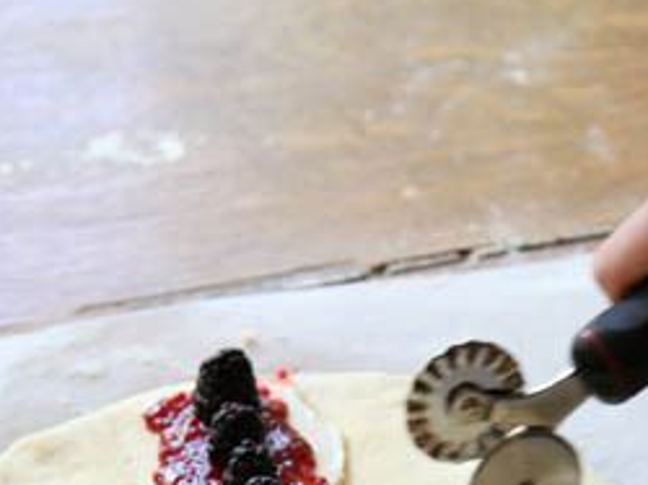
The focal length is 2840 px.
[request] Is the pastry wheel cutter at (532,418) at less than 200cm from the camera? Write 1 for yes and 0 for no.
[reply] 1
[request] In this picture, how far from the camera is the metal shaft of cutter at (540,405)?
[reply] About 84.6cm from the camera.
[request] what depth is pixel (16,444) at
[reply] 90.7cm.
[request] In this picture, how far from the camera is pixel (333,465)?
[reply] Roughly 89.9cm.
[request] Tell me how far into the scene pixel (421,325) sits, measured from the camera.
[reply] Maybe 96.6cm.
